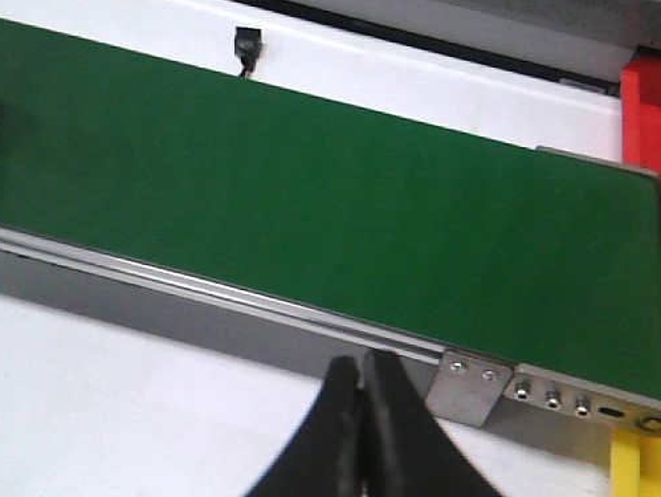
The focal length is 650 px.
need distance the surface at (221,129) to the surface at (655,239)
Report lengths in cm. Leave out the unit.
25.1
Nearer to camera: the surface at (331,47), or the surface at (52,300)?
surface at (52,300)
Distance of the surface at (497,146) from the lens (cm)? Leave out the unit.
38.8
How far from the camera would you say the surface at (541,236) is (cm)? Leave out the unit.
34.9
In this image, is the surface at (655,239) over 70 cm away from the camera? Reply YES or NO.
NO
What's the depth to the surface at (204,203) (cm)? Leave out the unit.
34.6
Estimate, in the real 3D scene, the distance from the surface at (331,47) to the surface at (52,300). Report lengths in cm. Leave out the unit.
30.5
